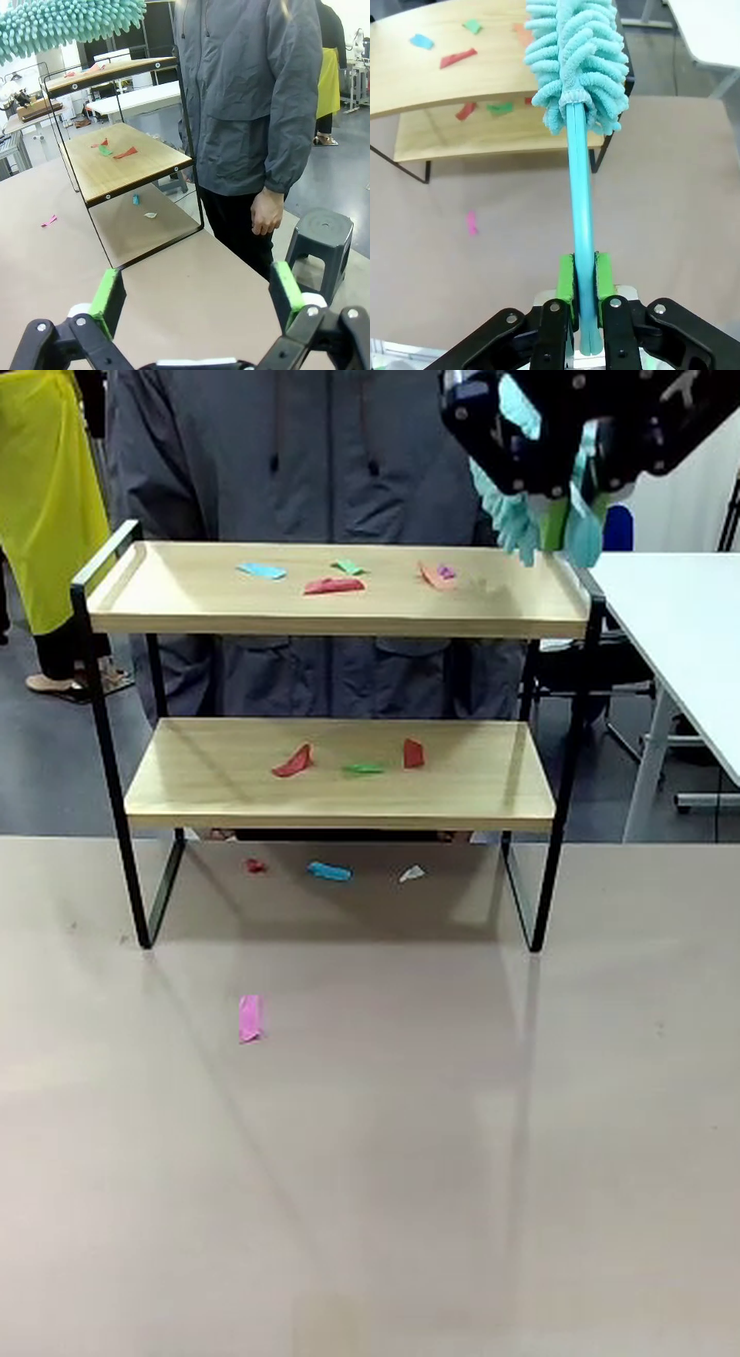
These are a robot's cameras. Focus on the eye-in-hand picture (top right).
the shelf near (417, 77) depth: 31 centimetres
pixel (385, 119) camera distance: 68 centimetres
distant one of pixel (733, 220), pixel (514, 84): pixel (733, 220)
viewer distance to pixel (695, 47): 73 centimetres
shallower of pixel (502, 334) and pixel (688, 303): pixel (502, 334)
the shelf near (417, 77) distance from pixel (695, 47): 80 centimetres
